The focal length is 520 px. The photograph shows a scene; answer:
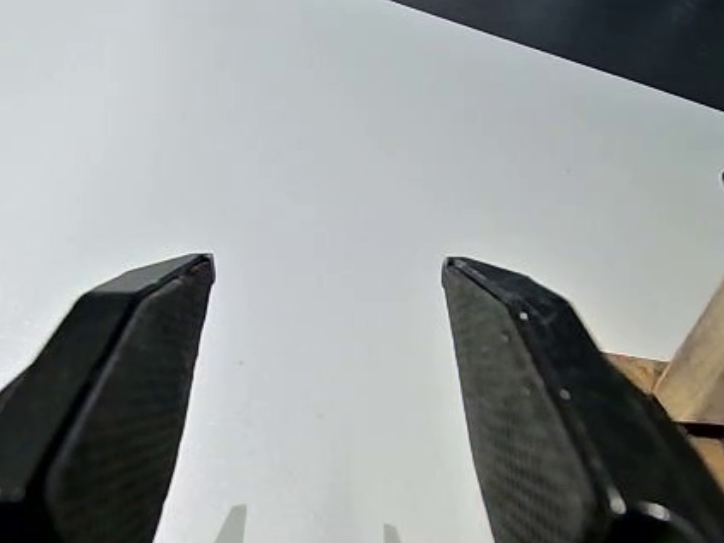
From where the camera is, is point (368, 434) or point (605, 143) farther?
point (605, 143)

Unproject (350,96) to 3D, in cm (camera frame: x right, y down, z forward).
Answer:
(-0.8, -10.9, 31.8)

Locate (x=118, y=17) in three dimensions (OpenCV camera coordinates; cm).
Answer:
(-14.4, -15.0, 29.5)

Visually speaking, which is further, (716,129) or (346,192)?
(716,129)

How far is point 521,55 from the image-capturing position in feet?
1.44

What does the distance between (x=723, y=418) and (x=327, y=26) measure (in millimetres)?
327

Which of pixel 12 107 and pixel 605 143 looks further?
pixel 605 143

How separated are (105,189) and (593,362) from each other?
20.8 centimetres

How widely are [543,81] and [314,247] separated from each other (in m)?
0.29

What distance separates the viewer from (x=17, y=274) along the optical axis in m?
0.18

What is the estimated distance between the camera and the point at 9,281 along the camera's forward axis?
177 mm

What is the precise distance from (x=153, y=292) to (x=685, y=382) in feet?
0.64

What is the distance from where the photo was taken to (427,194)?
279mm

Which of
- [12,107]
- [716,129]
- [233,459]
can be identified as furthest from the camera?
[716,129]

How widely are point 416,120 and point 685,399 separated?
0.21 meters

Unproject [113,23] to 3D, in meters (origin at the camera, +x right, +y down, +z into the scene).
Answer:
(-0.144, -0.144, 0.289)

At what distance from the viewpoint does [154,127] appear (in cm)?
24.6

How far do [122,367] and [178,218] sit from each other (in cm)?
16.2

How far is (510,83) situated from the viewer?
1.314ft

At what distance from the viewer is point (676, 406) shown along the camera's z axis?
201mm

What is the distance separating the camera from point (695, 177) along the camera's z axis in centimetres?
39.5

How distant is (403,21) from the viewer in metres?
0.41

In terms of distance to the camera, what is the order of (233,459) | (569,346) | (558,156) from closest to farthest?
(569,346), (233,459), (558,156)
